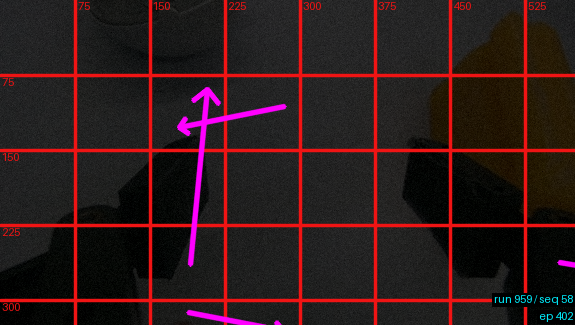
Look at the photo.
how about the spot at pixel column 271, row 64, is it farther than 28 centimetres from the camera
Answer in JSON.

{"estimate": false}

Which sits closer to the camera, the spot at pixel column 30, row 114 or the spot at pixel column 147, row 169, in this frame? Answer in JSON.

{"estimate": "spot at pixel column 147, row 169"}

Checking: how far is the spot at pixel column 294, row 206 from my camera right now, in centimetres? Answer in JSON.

{"estimate_cm": 15.4}

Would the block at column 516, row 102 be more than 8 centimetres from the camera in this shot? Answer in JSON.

{"estimate": true}

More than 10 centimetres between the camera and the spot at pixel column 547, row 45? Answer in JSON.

{"estimate": true}

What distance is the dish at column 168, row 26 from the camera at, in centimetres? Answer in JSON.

{"estimate_cm": 14.2}

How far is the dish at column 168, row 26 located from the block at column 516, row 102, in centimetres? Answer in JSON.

{"estimate_cm": 16.5}

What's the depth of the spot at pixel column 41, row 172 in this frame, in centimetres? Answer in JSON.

{"estimate_cm": 13.8}

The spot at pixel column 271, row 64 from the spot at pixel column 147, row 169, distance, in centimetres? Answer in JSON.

{"estimate_cm": 13.9}

